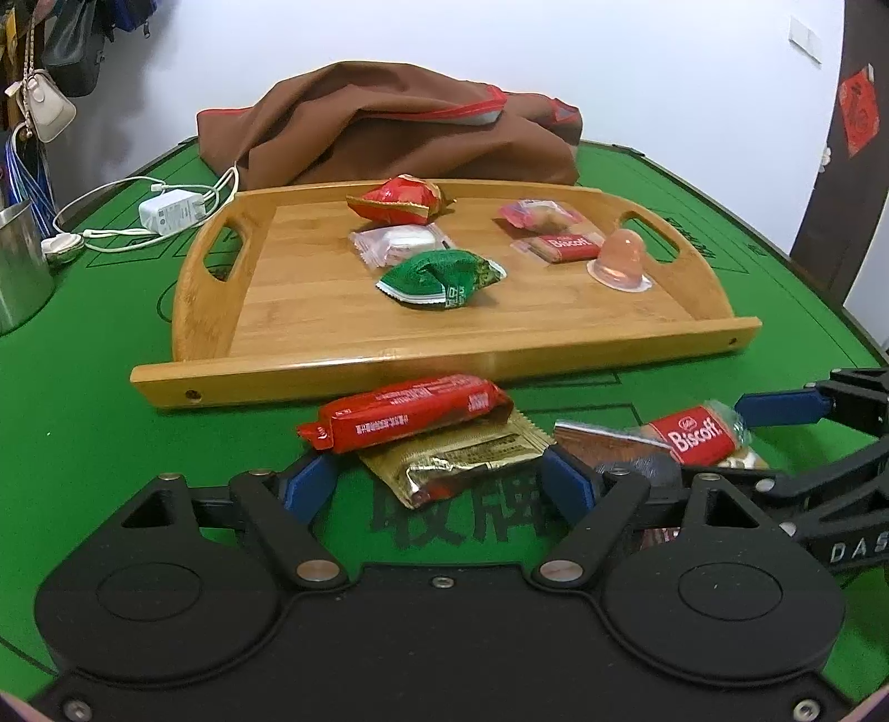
Reading this image like a line of Arabic text, which would you reach first, the gold packet at (462, 461) or the jelly cup?
Options: the gold packet | the jelly cup
the jelly cup
If someone wrongly assumed the green packet at (439, 275) and the red bar packet at (406, 411) were equally far from the camera, would they underestimate or overestimate how big the red bar packet at (406, 411) is compared with the green packet at (439, 275)?
Options: overestimate | underestimate
overestimate
If the two were slid sideways, each keeping its distance from the camera, until they overlapped in the picture, which of the gold packet at (462, 461) or the jelly cup would be on top?
Options: the jelly cup | the gold packet
the gold packet
In a swap of the jelly cup and the green packet at (439, 275), is the jelly cup's trip across the image toward the left or right?
Options: left | right
left
